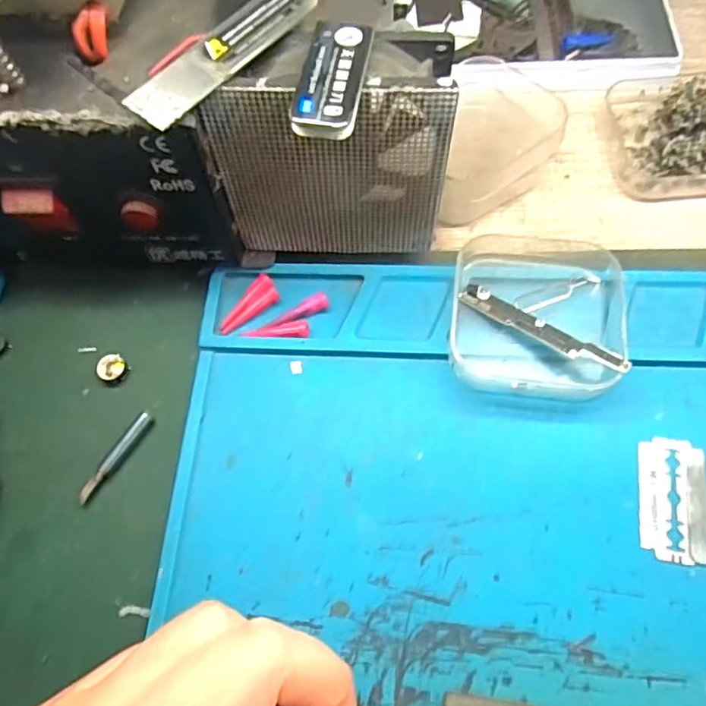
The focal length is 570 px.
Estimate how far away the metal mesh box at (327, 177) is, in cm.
21.2
